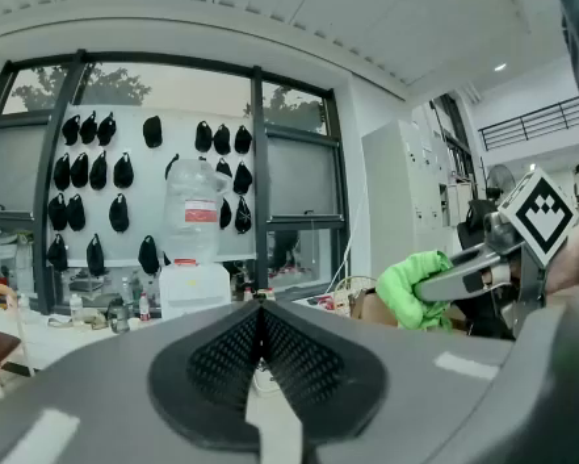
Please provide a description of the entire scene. The view shows a bright indoor room with large dark-framed windows, in front of which many black items hang in rows on a pale panel. A large clear water bottle stands among smaller bottles and other clutter, and pale cabinets are visible farther to the right. In the foreground are dark gripper fingers, while a second gripper-like device bearing a black-and-white marker is next to a bright green cloth on the right.
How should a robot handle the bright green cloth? It should pinch a fold of the fabric gently and lift it slowly.
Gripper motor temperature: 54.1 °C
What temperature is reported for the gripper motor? 54.1 °C
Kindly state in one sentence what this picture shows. It shows a wide-angle view from a gripper in an indoor workspace, with a bright green cloth and another gripper-like device on the right and black items hanging by the windows.
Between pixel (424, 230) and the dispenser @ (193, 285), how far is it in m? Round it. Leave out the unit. 1.6
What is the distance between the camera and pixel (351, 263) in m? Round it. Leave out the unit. 2.0
